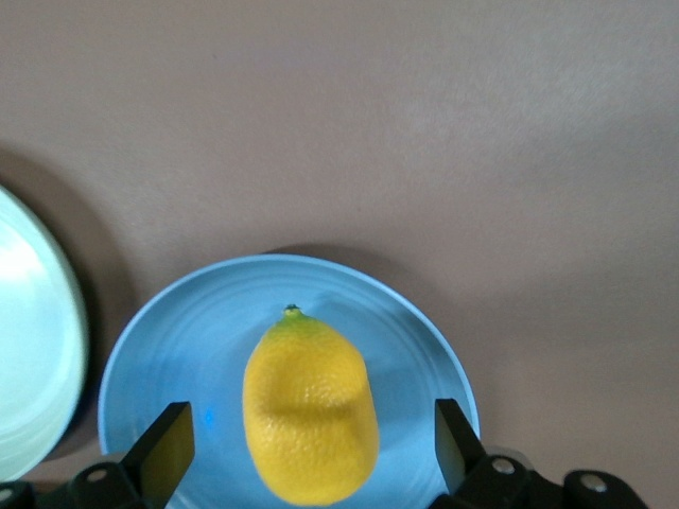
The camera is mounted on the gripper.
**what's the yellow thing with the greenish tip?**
A lemon.

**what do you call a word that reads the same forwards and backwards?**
It's called a palindrome.

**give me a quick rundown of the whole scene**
A yellow lemon sits on a blue plate on a plain brownish-grey surface, with two dark gripper fingers spread at the bottom of the view. Part of a pale mint-green plate shows at the left edge.

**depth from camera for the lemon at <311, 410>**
16.5 centimetres

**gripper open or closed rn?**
The gripper is open, with its two fingers spread apart.

